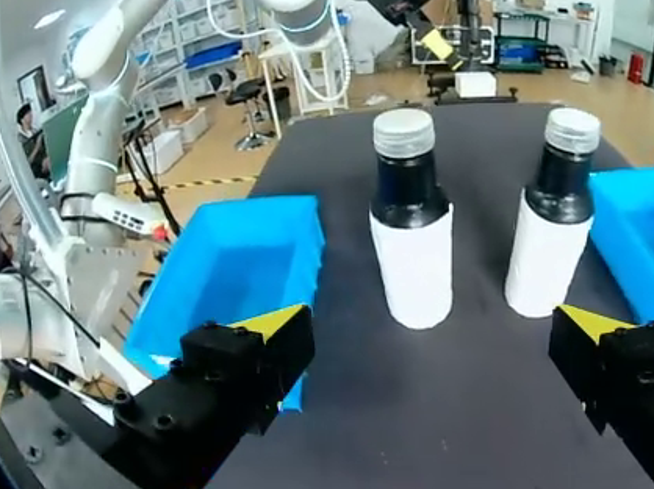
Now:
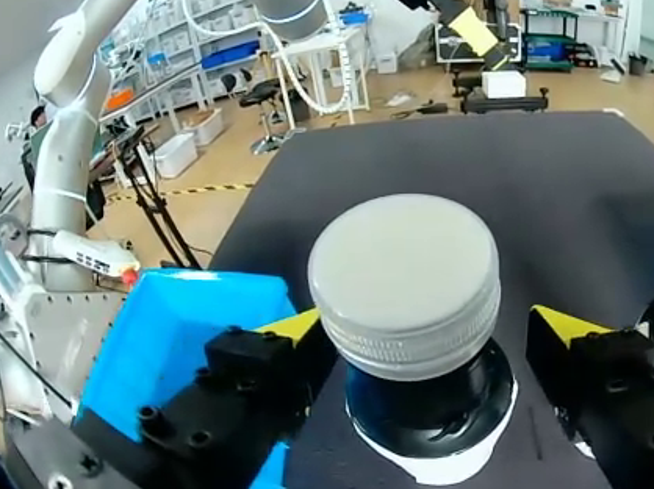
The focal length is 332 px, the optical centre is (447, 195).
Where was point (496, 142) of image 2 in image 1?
[459, 127]
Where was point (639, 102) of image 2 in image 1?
[607, 101]
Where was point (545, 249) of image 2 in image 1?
[490, 194]
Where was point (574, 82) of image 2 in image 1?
[545, 82]
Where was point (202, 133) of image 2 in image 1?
[188, 131]
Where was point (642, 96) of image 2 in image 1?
[611, 95]
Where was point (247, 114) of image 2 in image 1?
[231, 113]
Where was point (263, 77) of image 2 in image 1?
[245, 77]
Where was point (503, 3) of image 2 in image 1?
[475, 8]
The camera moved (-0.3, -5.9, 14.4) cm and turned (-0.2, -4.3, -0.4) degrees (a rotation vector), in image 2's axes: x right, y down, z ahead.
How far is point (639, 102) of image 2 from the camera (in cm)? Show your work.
Match in image 1: (607, 101)
Lens distortion: too large to triangulate
Depth by eye ≈ 271.9 cm
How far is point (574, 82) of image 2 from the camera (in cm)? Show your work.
Match in image 1: (545, 82)
Lens distortion: too large to triangulate
Depth by eye ≈ 315.4 cm
